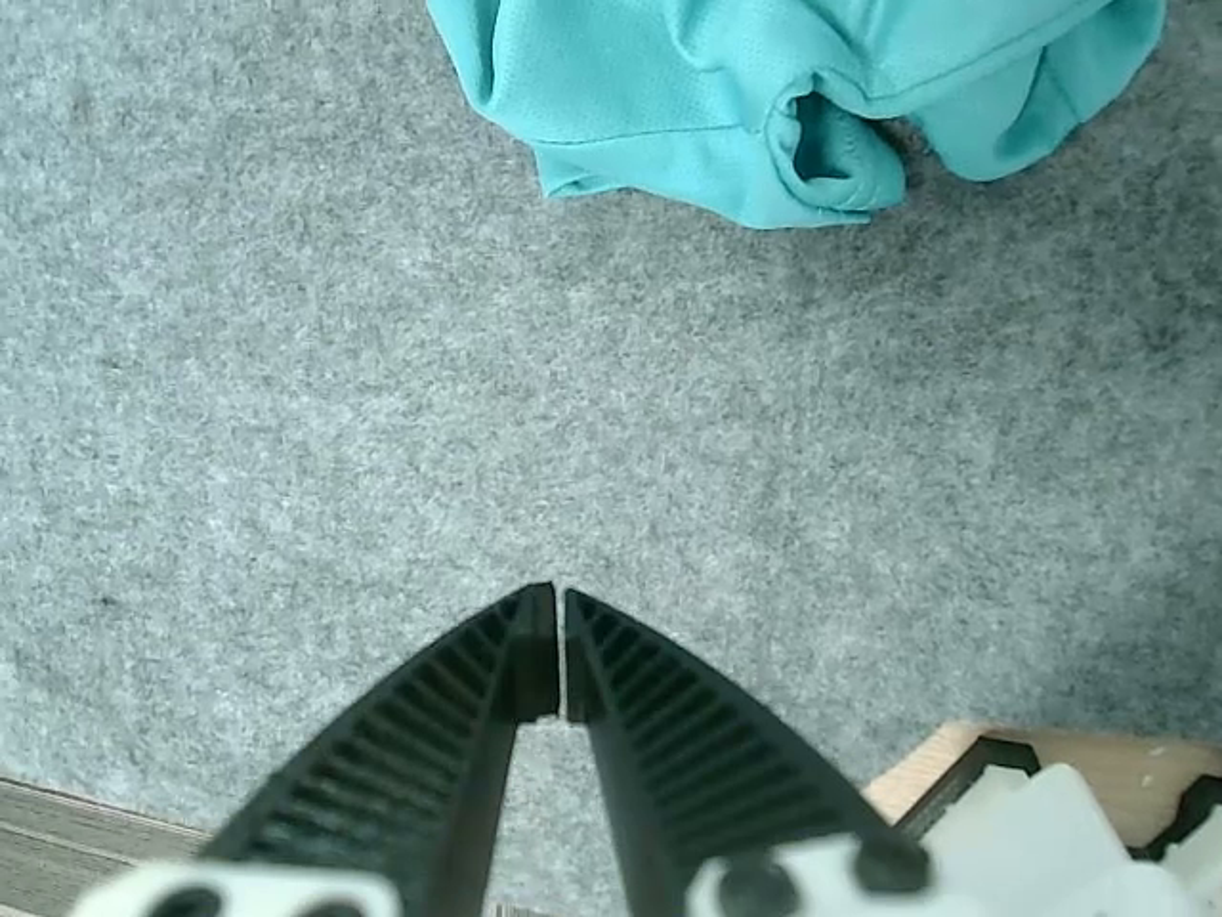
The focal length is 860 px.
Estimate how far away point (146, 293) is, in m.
0.271
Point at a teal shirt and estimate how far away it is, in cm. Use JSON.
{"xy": [764, 88], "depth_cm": 18.0}
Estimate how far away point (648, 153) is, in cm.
20.8
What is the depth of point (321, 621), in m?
0.276
